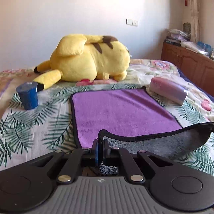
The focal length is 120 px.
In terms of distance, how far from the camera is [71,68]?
474 mm

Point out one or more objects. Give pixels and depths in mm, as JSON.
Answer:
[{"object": "blue cup", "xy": [28, 95], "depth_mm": 282}, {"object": "big yellow plush toy", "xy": [88, 57], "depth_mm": 501}, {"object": "tissue pack", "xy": [168, 90], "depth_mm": 425}, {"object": "grey underside", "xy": [163, 145], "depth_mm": 193}, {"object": "wooden cabinet", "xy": [199, 65], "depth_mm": 1079}, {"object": "purple towel", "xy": [121, 112], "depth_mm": 328}]

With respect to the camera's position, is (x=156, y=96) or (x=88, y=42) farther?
(x=88, y=42)

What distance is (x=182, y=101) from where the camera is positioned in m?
0.400

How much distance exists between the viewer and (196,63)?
43.68 inches

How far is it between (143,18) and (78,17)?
876 millimetres

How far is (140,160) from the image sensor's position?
0.083 meters

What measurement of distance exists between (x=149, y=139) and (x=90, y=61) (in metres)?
0.428

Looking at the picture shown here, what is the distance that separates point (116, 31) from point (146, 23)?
485 millimetres

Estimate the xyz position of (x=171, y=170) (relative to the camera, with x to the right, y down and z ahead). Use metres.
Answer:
(0.041, 0.039, 0.062)

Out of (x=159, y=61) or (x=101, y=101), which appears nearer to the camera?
(x=101, y=101)

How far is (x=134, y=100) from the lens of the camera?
38.5cm

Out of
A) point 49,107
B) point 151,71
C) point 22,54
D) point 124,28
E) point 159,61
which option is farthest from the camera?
point 124,28

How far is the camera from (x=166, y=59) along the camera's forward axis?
1.618m

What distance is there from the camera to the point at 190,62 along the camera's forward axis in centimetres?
119.8

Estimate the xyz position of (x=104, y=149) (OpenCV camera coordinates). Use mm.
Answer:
(-2, 40, 110)

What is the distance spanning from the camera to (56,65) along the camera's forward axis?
0.461 meters

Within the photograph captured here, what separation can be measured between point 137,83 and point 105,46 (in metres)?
0.237
